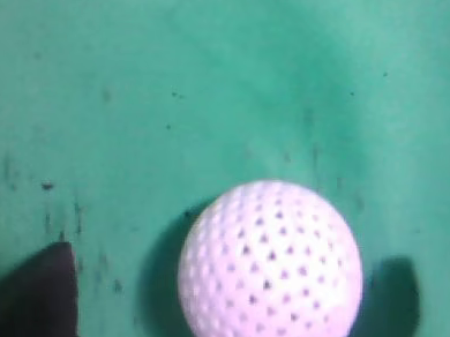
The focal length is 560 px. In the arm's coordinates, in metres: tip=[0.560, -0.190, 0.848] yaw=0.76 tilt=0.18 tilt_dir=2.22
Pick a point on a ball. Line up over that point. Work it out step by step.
Ball: at (270, 277)
Spot straight below the gripper: (269, 238)
Offset right in the picture ≈ 0.000 m
Offset up in the picture ≈ -0.004 m
Picture right, in the arm's axes = (cos(yaw), sin(yaw)) = (cos(0.76), sin(0.76)) = (0.725, 0.689)
Picture up, in the arm's axes = (-sin(yaw), cos(yaw)) = (-0.689, 0.725)
Move = offset right * picture right + offset up * picture up = 0.000 * (0.725, 0.689) + (-0.004) * (-0.689, 0.725) = (0.003, -0.003) m
Goal = tip + move = (0.560, -0.190) + (0.003, -0.003) = (0.563, -0.193) m
Length of the move = sqrt(0.003^2 + (-0.003)^2) = 0.004 m
Lined up before the move (within 0.02 m)? 0.004 < 0.02, so yes
